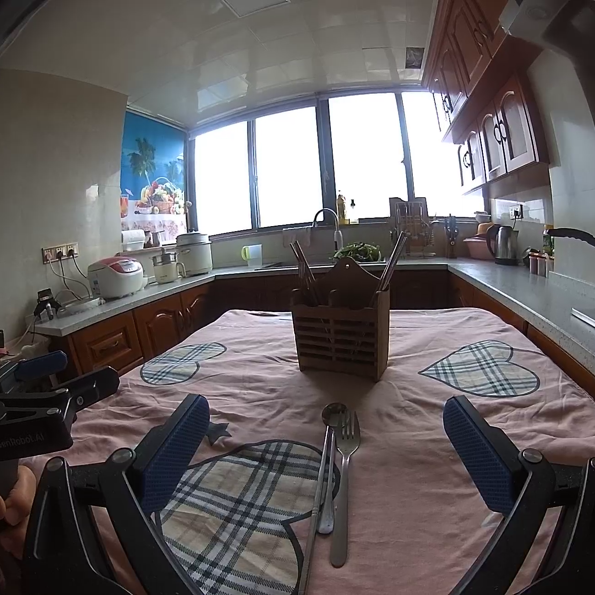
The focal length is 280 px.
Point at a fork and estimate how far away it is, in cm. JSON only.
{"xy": [347, 432], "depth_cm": 30.3}
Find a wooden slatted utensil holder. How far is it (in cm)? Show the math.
Pixel: (345, 338)
Endpoints: (338, 371), (341, 259)
Size in pixels = √((341 - 338)² + (371 - 259)²) = 112 px
Real size ≈ 18.7 cm
Distance from the camera = focal length · real size / size in pixels = 280 · 18.7 / 112 = 46.8 cm
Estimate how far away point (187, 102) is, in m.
1.674
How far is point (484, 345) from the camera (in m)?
0.479
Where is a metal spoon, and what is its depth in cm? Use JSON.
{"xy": [332, 414], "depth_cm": 33.0}
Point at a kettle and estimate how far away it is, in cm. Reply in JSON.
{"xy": [500, 236], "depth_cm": 133.5}
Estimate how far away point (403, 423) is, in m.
0.312
